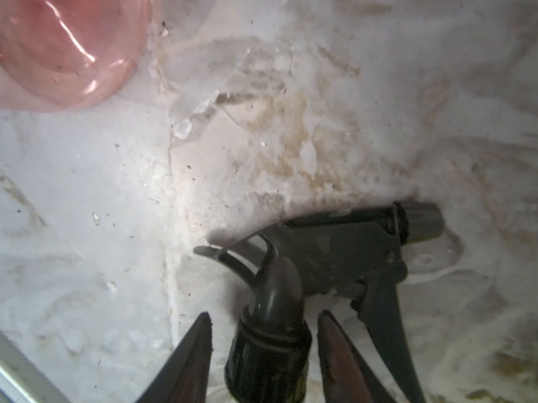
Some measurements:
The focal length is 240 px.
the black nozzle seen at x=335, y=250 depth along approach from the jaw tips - 1.0cm
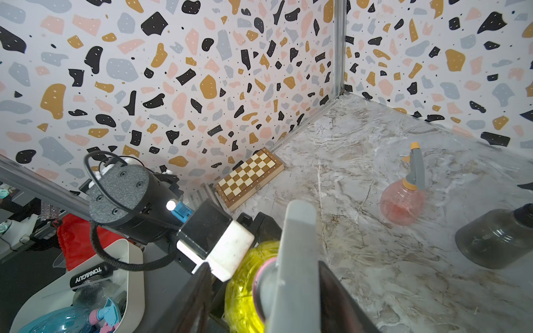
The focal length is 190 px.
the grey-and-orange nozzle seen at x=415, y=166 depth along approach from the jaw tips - 26.8cm
